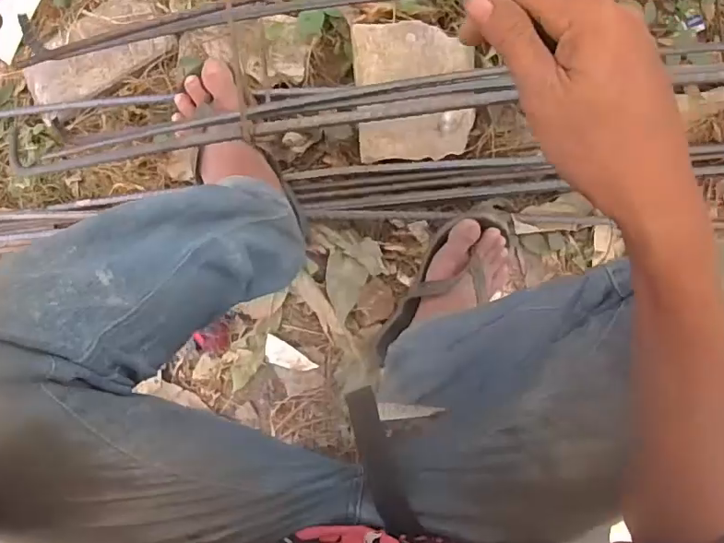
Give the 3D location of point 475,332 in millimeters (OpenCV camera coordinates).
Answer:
(111, 60, 547)

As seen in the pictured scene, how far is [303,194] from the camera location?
683 millimetres

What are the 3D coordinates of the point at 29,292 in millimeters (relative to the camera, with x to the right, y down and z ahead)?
(-203, 17, 308)

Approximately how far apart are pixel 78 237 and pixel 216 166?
255 mm

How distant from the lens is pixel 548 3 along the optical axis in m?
0.232

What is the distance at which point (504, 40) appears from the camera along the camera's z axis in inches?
9.62

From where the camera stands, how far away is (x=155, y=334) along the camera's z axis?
38.2 cm

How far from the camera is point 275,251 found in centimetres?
56.9

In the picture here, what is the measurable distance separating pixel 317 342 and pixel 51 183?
1.365 ft

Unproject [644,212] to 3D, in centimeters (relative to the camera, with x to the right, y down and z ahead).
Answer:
(12.5, -2.3, 22.7)

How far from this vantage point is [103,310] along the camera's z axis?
338 millimetres

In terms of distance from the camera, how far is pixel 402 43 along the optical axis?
23.70 inches

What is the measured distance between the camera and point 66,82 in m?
0.613

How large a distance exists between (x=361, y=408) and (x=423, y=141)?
335 mm

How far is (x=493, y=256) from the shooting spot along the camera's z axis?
669 mm

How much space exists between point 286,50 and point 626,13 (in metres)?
0.460
